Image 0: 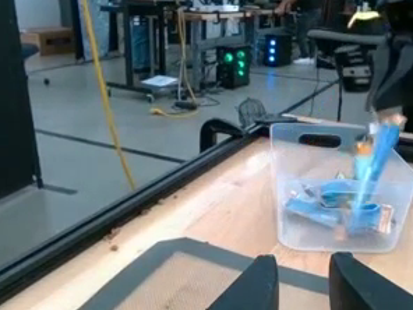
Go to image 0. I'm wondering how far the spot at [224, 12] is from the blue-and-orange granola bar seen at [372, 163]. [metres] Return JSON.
{"result_m": 4.70}
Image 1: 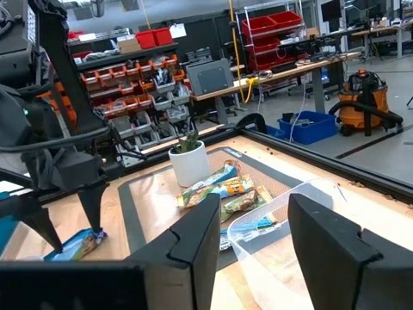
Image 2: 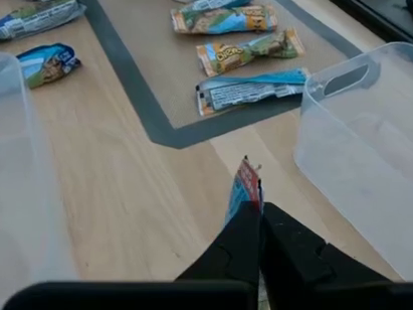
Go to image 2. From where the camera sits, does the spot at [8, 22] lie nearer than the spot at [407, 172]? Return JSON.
{"result": false}
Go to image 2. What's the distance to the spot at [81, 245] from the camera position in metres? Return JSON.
{"result_m": 0.25}
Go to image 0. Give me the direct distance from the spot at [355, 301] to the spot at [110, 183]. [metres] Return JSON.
{"result_m": 2.70}
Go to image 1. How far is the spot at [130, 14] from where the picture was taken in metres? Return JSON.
{"result_m": 5.00}
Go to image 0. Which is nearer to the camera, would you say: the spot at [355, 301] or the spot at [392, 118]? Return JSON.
{"result": "spot at [355, 301]"}
